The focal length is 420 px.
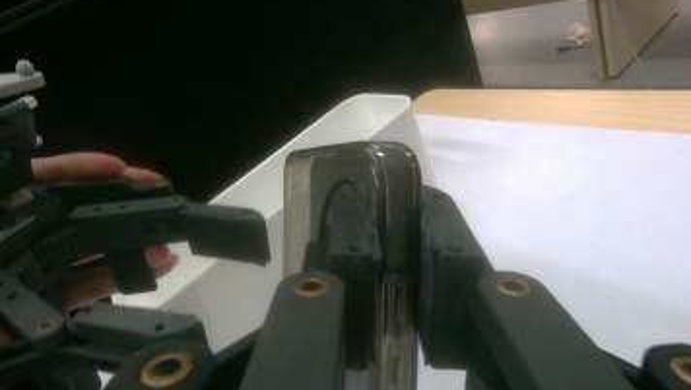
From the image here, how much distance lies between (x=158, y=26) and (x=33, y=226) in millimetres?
833

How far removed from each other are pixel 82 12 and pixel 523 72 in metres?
1.866

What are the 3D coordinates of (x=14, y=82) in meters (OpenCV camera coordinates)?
(-0.122, -0.042, 0.155)

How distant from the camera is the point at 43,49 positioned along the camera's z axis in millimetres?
776

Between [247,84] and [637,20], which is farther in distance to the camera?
[637,20]

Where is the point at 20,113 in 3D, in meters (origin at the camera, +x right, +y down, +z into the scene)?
(-0.129, -0.032, 0.167)

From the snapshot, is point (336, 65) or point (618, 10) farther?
point (618, 10)

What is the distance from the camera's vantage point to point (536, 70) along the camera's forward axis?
199.4 cm

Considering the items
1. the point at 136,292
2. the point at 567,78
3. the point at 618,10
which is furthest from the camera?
the point at 567,78

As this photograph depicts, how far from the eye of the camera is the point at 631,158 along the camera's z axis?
32.5cm

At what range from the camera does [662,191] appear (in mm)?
289

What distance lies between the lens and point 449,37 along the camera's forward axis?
4.447 feet

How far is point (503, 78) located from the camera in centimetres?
208.3

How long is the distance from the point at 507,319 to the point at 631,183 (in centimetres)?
30.9

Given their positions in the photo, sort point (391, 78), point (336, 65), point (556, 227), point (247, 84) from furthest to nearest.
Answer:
point (391, 78)
point (336, 65)
point (247, 84)
point (556, 227)

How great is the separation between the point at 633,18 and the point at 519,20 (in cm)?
101.7

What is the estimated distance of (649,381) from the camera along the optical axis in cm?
5.5

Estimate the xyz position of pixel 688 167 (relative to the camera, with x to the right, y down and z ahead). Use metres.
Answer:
(0.244, -0.019, 0.295)

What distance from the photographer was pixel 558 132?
38.9 centimetres

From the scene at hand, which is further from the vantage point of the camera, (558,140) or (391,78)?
(391,78)

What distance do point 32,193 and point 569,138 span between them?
39.2 cm

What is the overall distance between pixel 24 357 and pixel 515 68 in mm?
2305

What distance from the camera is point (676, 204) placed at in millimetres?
275
